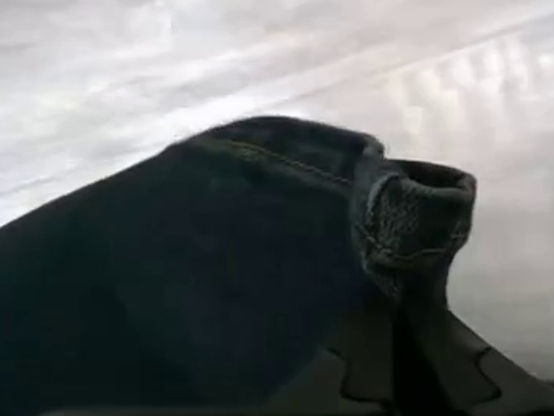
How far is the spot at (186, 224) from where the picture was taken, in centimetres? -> around 18.4 centimetres
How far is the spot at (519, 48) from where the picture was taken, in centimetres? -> around 16.8 centimetres
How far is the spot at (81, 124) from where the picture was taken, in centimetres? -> around 20.0 centimetres
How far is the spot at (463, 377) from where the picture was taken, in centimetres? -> around 6.2 centimetres
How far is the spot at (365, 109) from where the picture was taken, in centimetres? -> around 17.9 centimetres
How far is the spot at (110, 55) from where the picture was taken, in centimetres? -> around 19.7 centimetres
